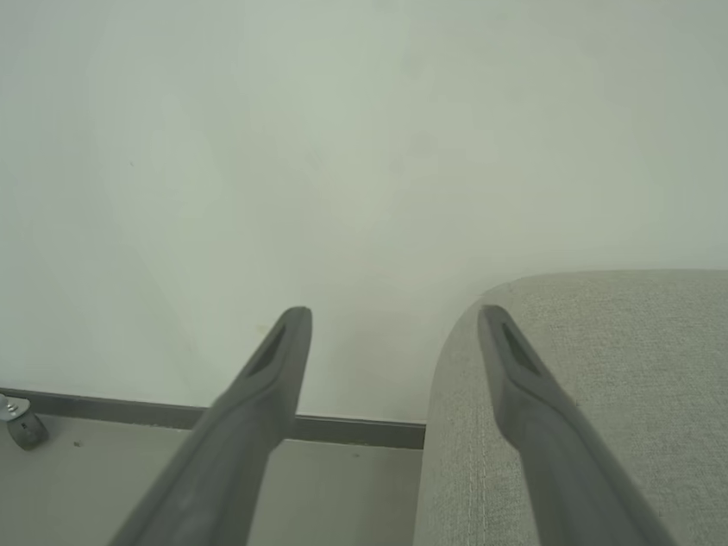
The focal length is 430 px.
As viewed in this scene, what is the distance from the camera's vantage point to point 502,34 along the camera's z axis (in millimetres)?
335

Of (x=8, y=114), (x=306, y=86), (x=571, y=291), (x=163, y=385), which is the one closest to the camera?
(x=571, y=291)

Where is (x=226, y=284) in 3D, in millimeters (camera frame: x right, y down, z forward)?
(-162, 15, 527)

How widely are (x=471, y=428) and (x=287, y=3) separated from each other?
1.185 feet

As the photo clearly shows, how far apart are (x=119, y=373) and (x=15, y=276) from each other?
0.186 metres

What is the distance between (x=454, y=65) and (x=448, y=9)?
39 millimetres

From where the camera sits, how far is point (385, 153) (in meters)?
0.404

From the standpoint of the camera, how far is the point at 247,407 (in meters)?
0.082

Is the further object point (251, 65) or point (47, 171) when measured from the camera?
point (47, 171)

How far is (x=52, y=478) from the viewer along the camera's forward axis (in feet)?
2.033

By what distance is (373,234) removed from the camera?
0.444 m

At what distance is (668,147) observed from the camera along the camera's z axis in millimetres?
332

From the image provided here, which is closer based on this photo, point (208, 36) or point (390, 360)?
point (208, 36)

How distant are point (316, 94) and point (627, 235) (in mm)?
311

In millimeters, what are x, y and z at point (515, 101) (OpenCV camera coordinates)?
(126, -143, 353)

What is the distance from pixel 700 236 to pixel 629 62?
0.546ft

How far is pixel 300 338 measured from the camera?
0.103m

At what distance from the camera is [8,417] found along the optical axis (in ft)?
2.262

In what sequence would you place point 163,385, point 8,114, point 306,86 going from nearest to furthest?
point 306,86, point 8,114, point 163,385

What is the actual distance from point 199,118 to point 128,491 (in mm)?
498

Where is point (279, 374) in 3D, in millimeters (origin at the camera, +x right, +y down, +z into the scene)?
(-18, 22, 91)

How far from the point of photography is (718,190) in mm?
333
